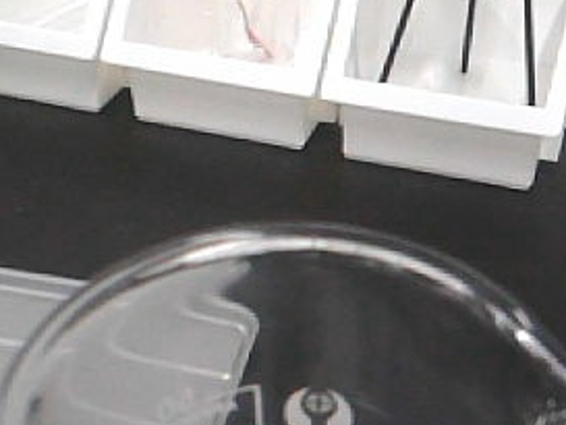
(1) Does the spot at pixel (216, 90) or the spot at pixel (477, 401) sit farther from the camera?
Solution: The spot at pixel (216, 90)
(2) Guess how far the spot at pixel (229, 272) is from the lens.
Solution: 12cm
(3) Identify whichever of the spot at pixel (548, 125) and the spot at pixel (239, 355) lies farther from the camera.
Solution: The spot at pixel (548, 125)
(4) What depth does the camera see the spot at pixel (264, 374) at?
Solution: 13cm
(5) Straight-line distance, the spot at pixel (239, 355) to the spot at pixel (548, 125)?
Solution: 54cm
